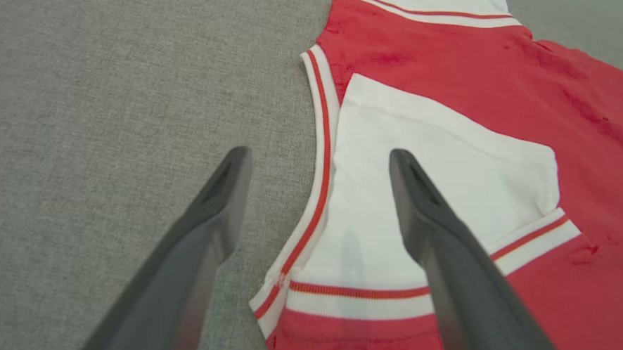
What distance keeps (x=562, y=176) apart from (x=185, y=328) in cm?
23.6

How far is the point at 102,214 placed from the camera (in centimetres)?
15.0

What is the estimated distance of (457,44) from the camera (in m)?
0.244

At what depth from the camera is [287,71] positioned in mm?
202

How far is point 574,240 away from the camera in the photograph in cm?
19.3

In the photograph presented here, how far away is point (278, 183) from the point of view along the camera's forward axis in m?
0.173

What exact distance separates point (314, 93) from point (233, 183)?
12.0cm

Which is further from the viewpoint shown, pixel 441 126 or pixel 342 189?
pixel 441 126

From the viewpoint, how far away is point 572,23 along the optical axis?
33.3cm

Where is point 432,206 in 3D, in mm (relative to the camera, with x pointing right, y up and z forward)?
(29, -7, 83)

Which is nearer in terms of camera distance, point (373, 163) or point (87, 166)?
point (87, 166)

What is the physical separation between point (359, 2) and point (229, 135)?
14.1cm

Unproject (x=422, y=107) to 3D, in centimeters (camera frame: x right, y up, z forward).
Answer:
(6.8, 4.2, 20.5)

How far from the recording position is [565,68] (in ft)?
0.857

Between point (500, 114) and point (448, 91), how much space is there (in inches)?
1.51

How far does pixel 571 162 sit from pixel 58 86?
306mm

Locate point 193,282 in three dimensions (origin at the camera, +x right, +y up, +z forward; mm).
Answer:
(-23, -21, 69)

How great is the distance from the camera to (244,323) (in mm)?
151

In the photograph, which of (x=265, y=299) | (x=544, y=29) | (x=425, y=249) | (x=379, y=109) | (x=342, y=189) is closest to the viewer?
(x=425, y=249)

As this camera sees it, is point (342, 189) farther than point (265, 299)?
Yes

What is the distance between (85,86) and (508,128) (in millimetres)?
250

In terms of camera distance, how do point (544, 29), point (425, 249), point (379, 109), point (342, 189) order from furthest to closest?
point (544, 29)
point (379, 109)
point (342, 189)
point (425, 249)

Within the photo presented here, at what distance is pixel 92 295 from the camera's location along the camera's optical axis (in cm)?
14.1
